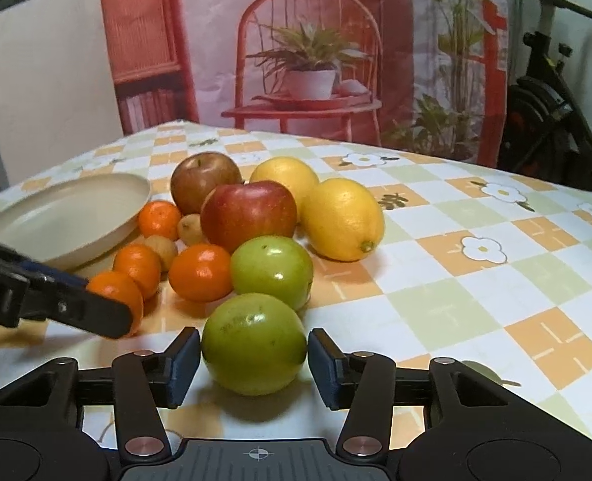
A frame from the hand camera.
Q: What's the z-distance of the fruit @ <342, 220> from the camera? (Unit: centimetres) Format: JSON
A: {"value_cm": 23.5}
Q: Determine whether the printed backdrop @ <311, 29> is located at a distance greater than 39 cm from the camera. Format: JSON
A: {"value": true}
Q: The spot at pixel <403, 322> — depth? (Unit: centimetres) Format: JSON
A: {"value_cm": 20.5}
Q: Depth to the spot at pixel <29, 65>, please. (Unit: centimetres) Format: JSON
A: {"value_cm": 93.9}
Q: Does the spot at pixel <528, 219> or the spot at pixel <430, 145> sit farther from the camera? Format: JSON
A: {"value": "spot at pixel <430, 145>"}
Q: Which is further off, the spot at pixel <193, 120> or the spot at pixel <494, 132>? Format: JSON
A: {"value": "spot at pixel <494, 132>"}
